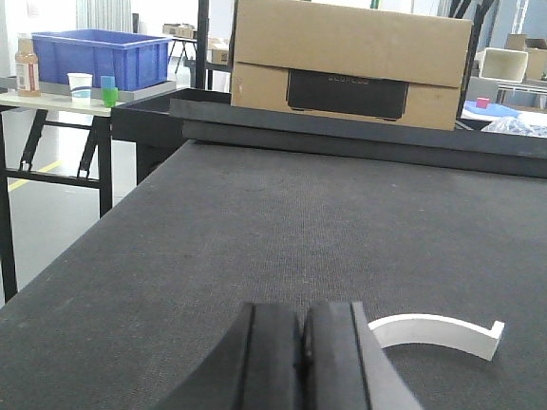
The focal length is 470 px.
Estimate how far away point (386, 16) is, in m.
0.905
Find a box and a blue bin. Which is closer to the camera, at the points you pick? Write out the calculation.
Box: at (311, 59), depth: about 90.9 cm
Blue bin: at (131, 57), depth: about 143.9 cm
Depths: 90.9 < 143.9
Closer: box
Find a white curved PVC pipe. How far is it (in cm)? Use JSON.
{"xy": [400, 329], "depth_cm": 38.0}
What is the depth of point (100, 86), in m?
1.407
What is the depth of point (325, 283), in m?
0.465
